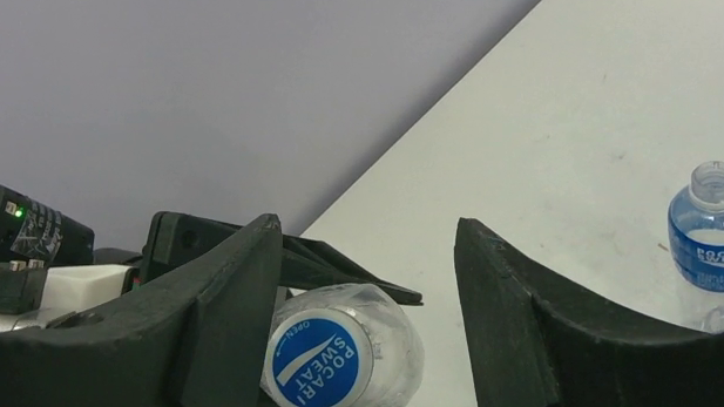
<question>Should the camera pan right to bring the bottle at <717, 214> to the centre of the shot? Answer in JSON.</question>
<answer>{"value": "yes"}</answer>
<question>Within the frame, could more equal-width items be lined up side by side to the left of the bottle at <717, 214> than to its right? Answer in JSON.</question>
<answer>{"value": "yes"}</answer>
